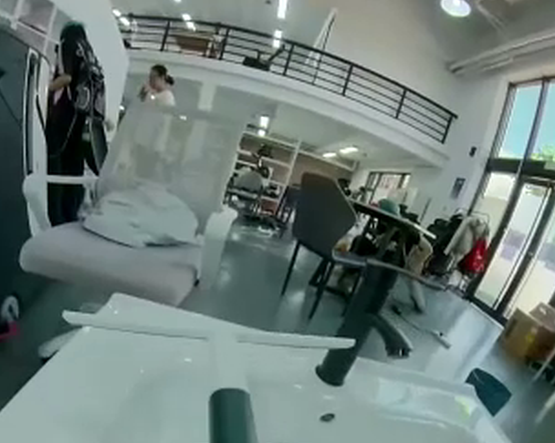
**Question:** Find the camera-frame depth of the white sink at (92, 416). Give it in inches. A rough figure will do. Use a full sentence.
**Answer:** The white sink at (92, 416) lies at roughly 7 in from the camera.

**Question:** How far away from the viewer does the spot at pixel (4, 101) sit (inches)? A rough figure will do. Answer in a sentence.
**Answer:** The camera's distance to the spot at pixel (4, 101) comes out to 25 in.

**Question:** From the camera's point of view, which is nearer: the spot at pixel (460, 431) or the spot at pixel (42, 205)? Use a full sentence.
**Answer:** Of the two, the spot at pixel (460, 431) and the spot at pixel (42, 205), the one nearest the camera is the spot at pixel (460, 431).

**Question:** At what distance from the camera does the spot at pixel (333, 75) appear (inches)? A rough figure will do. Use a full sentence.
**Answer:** The scene depth at the spot at pixel (333, 75) is 211 in.

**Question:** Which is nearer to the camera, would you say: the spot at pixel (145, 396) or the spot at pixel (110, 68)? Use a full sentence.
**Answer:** Of the spot at pixel (145, 396) and the spot at pixel (110, 68), the camera is closer to the spot at pixel (145, 396).

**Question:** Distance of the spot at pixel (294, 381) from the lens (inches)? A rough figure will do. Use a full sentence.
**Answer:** The camera is separated from the spot at pixel (294, 381) by 13 in.

